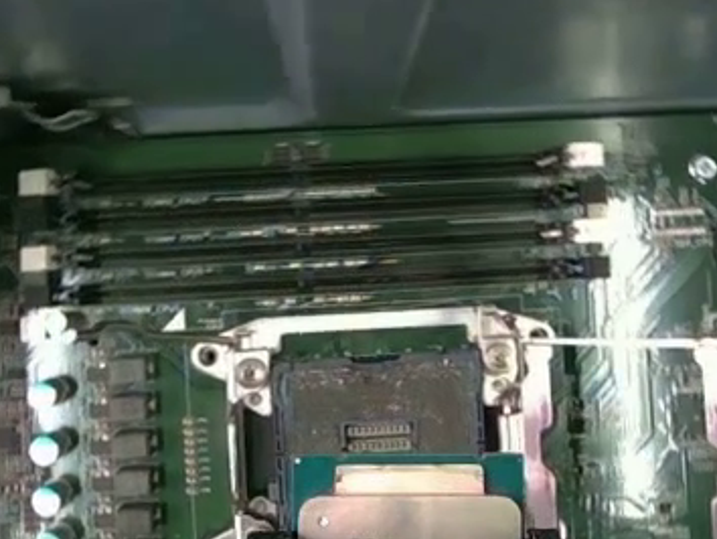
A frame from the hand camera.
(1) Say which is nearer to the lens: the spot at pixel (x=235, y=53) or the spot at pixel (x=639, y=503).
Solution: spot at pixel (x=235, y=53)
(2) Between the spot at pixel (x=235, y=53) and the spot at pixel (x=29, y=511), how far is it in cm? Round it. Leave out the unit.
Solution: 15
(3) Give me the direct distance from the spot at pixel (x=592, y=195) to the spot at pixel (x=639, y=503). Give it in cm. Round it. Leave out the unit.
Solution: 9
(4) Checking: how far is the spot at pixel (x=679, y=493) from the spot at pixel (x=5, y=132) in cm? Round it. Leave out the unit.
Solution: 22
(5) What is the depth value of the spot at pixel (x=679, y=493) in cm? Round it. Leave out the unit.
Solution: 23
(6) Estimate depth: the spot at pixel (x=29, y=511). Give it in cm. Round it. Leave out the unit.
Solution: 23
